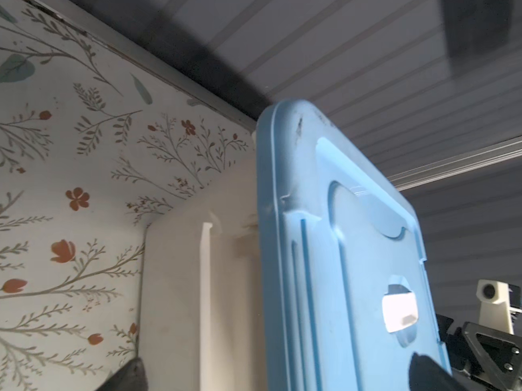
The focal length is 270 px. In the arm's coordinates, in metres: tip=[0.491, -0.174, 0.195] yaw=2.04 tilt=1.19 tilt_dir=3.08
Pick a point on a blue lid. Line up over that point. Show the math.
Blue lid: pixel (340, 238)
Going straight down, the gripper lands at: (78, 369)
Offset right in the picture ≈ 0.063 m
Offset up in the picture ≈ 0.068 m
Picture right, in the arm's axes = (cos(yaw), sin(yaw)) = (cos(2.04), sin(2.04)) = (-0.452, 0.892)
Picture up, in the arm's axes = (-sin(yaw), cos(yaw)) = (-0.892, -0.452)
Move = offset right · picture right + offset up · picture up = 0.063 · (-0.452, 0.892) + 0.068 · (-0.892, -0.452) = (-0.089, 0.025) m
Target = tip + move = (0.491, -0.174) + (-0.089, 0.025) = (0.402, -0.149) m
Distance to move = √((-0.089)² + 0.025²) = 0.092 m
Already lined up (within 0.02 m)? 0.092 ≥ 0.02, so no
